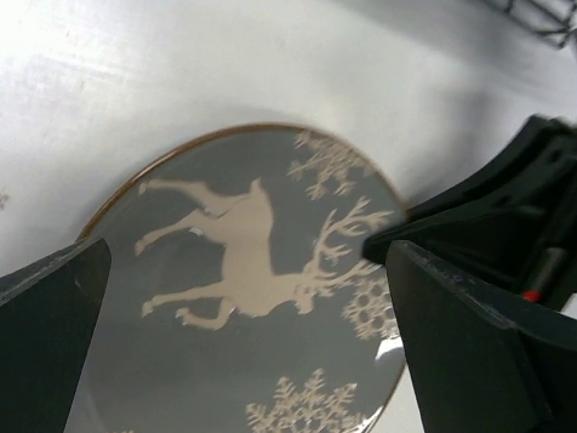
Question: How far back from the lens is the spot at pixel (491, 269) (cm)?
Answer: 26.7

Question: Is the dark grey deer plate seen at (246, 296) nearer than 40 cm to the camera or not? True or false?
Answer: True

Question: Is the gap between the camera and the spot at pixel (261, 27) smaller than 10 cm? True or false?
Answer: False

Question: distance camera the spot at pixel (444, 257)
(Unit: cm)
Answer: 27.3

Question: What distance is the spot at pixel (566, 193) from the camera at (cm)?
Answer: 23.9

Question: From where this photo was taken, how far away is the spot at pixel (150, 389) (cm)?
Answer: 24.0

Question: Judging from the image, how far is the dark grey deer plate seen at (246, 296) from the spot at pixel (491, 269) (cm)?
Answer: 13.6

